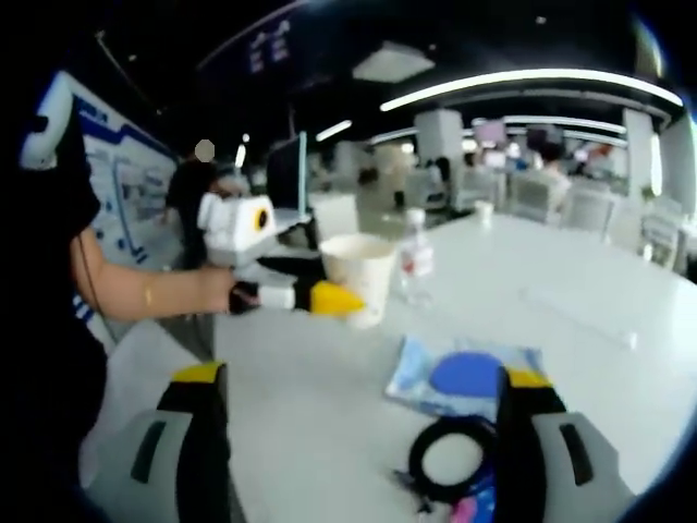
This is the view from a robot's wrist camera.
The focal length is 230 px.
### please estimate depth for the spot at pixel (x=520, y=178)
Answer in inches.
Approx. 66.6in

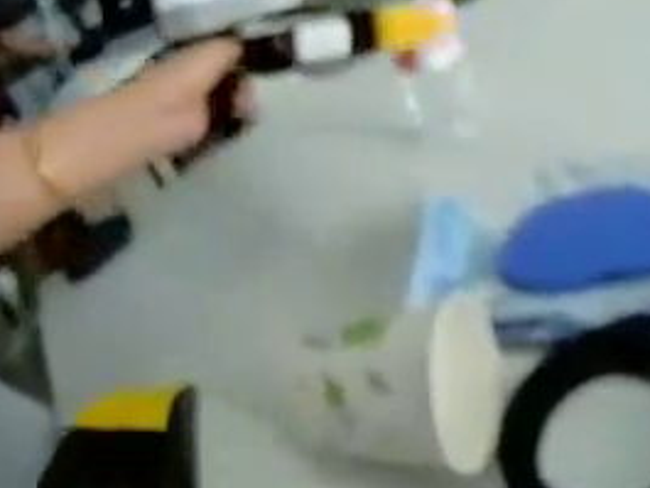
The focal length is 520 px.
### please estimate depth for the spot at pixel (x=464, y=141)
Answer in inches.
Approx. 16.2in

